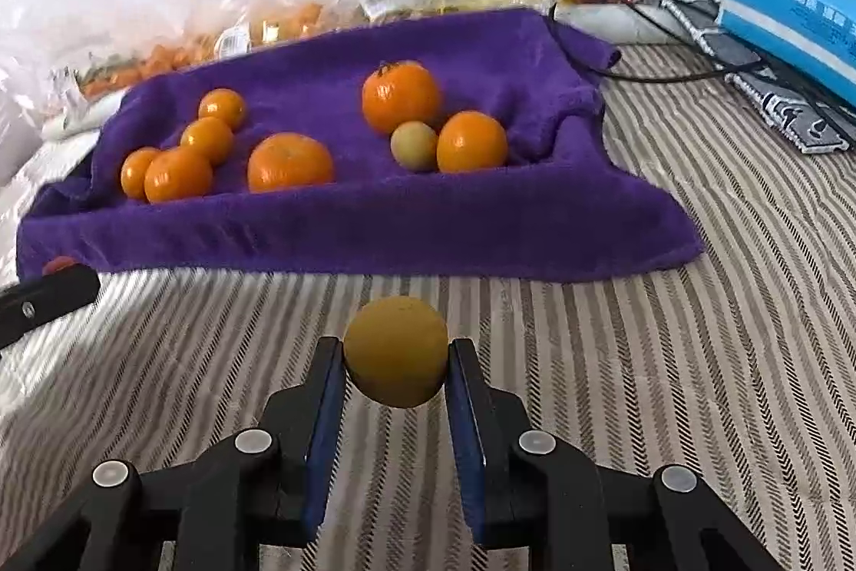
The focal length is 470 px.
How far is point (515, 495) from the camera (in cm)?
6.7
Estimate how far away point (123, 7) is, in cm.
42.9
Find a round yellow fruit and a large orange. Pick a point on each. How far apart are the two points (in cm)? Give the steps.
Round yellow fruit: pixel (396, 341), depth: about 10.8 cm
Large orange: pixel (285, 157), depth: about 21.5 cm
Offset across the image: about 7.9 cm
Depth offset = 21.5 - 10.8 = 10.7 cm
Total distance = sqrt(offset across the image^2 + depth offset^2) = sqrt(7.9^2 + 10.7^2) = 13.3 cm
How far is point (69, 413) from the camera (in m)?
0.169
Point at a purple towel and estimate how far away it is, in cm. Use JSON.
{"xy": [559, 213], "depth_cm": 16.2}
